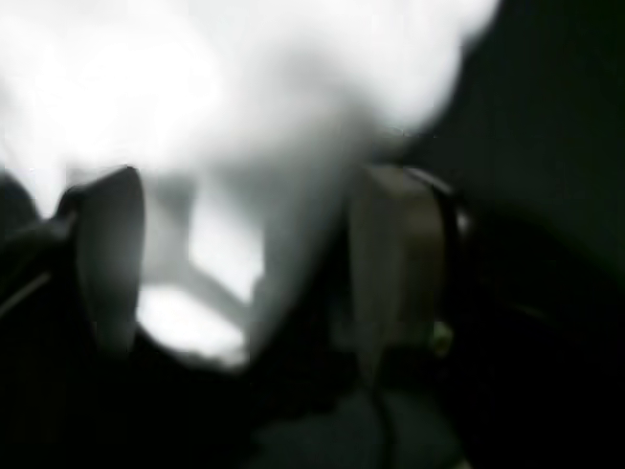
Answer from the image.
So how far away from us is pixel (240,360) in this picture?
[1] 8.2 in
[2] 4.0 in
1
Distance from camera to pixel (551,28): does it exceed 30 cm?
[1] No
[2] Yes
1
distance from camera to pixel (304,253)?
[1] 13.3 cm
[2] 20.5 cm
2
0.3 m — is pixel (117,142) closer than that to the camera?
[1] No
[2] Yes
2
